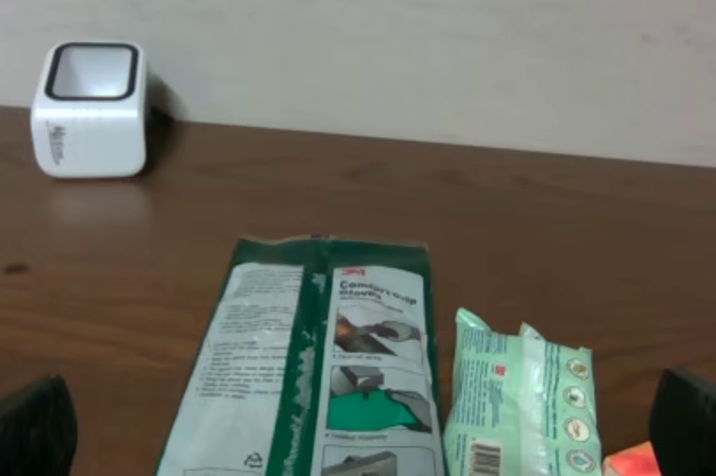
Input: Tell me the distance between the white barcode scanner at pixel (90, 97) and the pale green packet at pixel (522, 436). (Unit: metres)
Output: around 0.410 m
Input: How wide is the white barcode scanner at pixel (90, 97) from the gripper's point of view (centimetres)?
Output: around 8.7 cm
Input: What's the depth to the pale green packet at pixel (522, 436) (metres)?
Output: around 0.277 m
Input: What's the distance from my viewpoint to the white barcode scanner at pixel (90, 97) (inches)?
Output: around 18.5 in
